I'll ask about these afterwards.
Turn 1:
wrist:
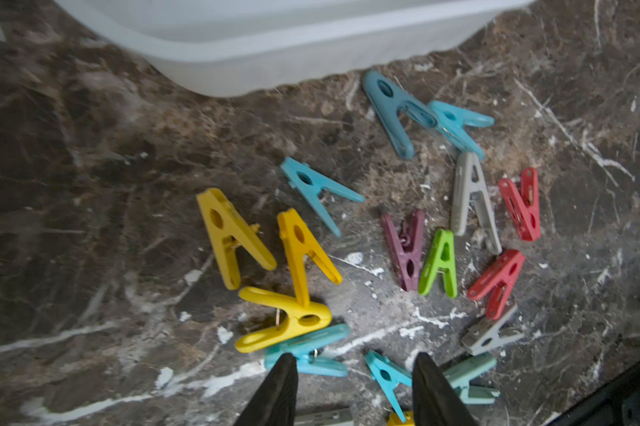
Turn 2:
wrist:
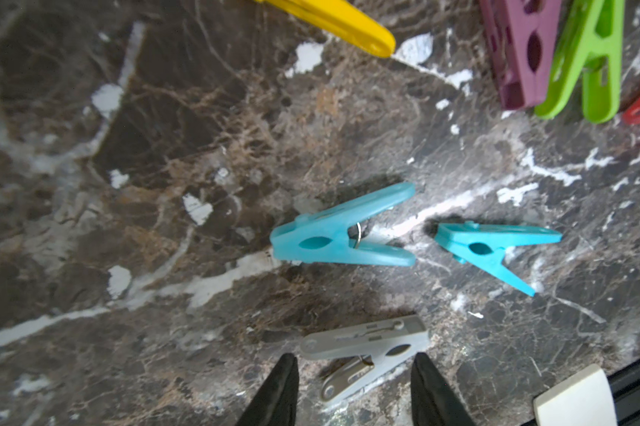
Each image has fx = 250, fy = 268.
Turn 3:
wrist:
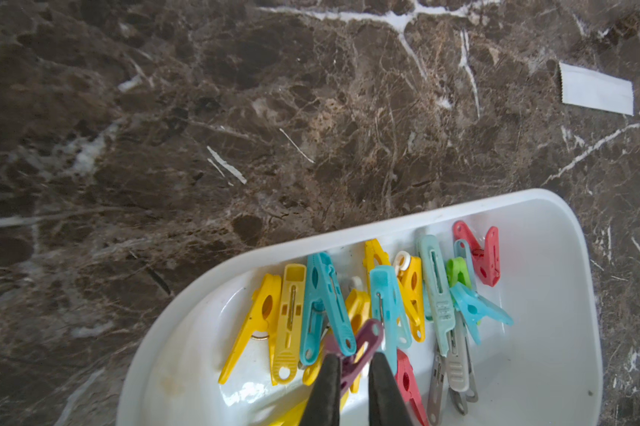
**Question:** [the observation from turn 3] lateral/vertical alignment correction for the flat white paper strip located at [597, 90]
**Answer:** That's 11.1 in to the right and 3.4 in up.

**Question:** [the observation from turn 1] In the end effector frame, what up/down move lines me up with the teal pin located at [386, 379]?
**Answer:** About 3.3 in down.

